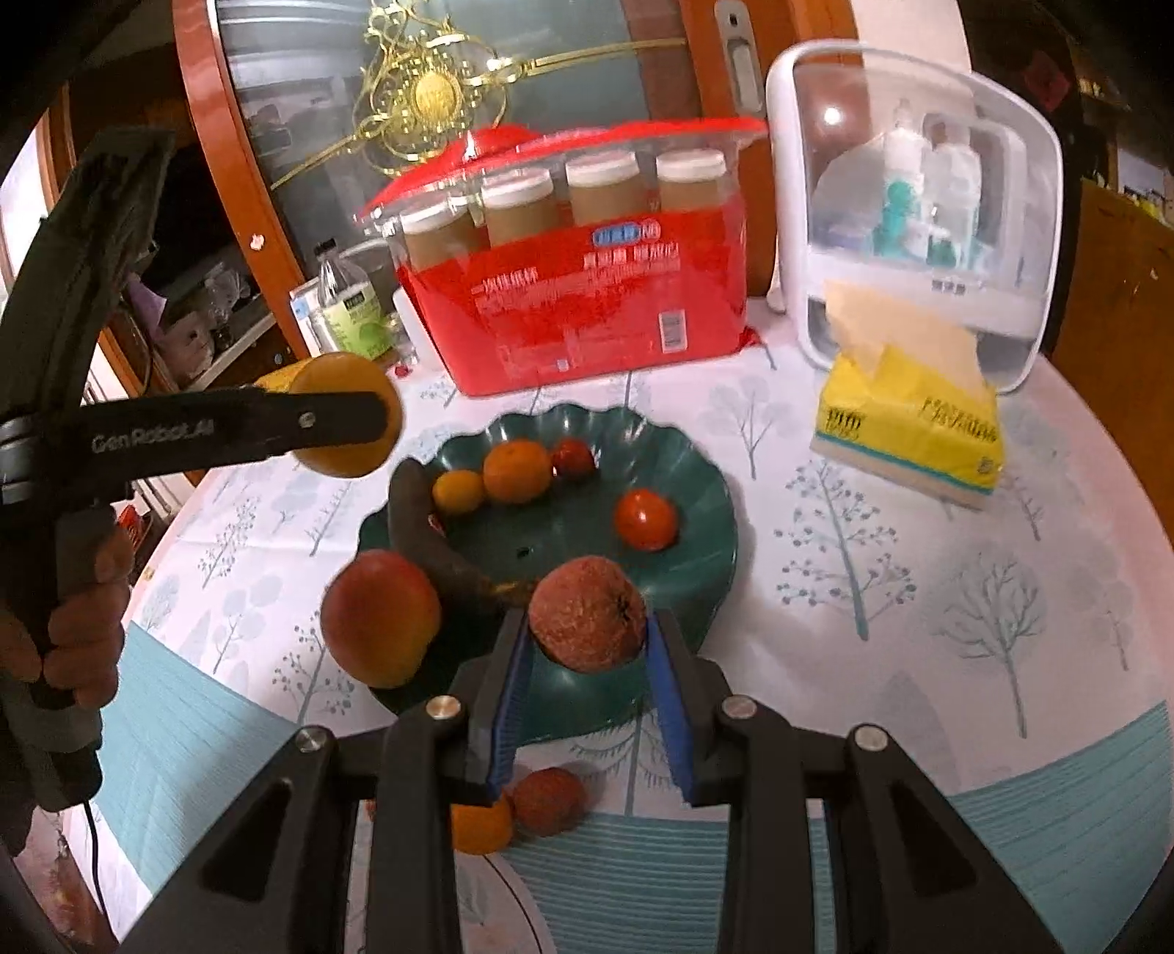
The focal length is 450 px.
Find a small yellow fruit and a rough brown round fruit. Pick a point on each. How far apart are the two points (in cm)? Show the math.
Small yellow fruit: pixel (459, 489), depth ≈ 28.9 cm
Rough brown round fruit: pixel (587, 613), depth ≈ 10.5 cm
Gap in the image plane ≈ 9.2 cm
Depth gap = 28.9 - 10.5 = 18.4 cm
Straight-line distance = √(gap in the image plane² + depth gap²) = √(9.2² + 18.4²) = 20.6 cm
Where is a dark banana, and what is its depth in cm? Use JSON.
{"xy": [422, 525], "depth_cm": 26.2}
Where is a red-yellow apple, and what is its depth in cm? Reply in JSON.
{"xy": [382, 616], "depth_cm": 18.5}
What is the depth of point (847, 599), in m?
0.209
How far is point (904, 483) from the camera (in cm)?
24.4
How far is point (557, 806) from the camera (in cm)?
15.0
